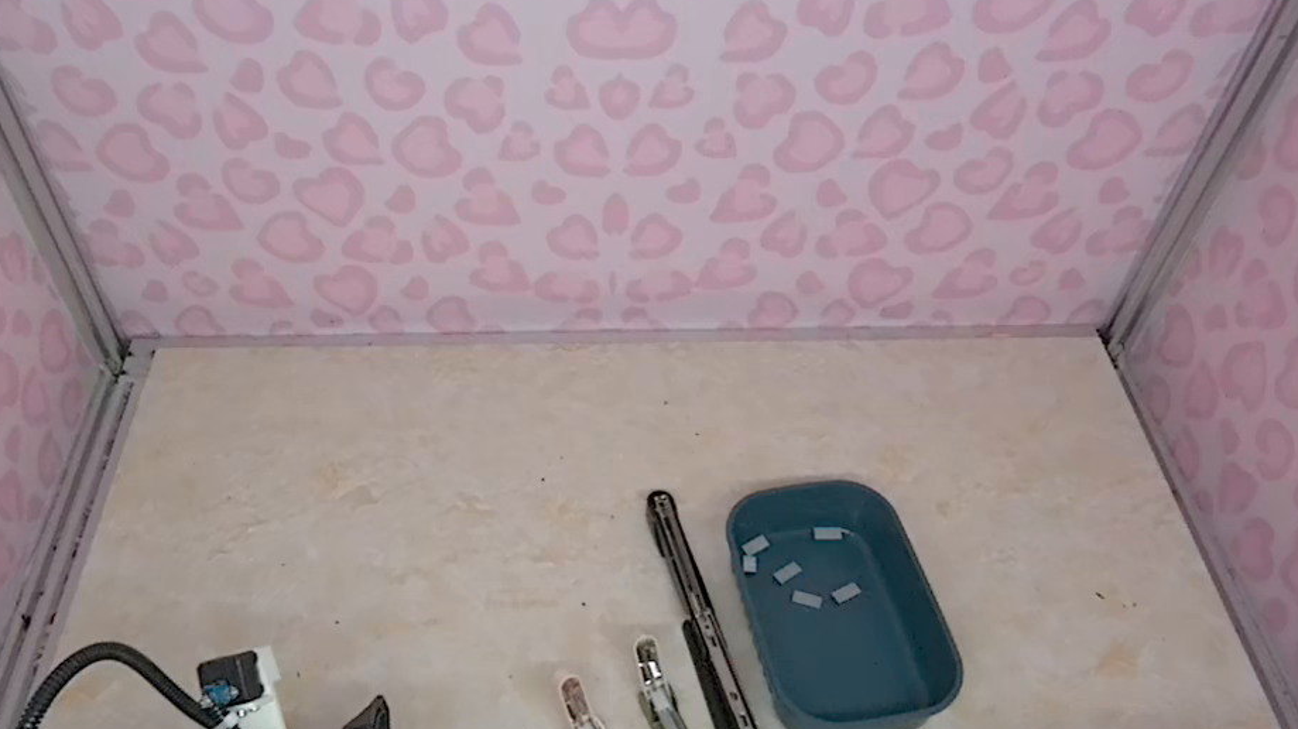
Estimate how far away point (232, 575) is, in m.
1.043
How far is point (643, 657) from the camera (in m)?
0.920
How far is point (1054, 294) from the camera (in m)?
1.232
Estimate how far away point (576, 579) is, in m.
1.025
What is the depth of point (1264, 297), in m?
1.031
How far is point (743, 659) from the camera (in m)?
0.963
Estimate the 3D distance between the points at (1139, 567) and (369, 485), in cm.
77.3
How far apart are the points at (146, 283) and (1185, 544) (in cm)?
114.7
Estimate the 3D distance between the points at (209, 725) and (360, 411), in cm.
56.2
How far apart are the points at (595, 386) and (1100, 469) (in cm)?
54.6
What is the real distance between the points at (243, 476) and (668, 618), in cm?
47.2
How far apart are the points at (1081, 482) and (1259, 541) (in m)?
0.169
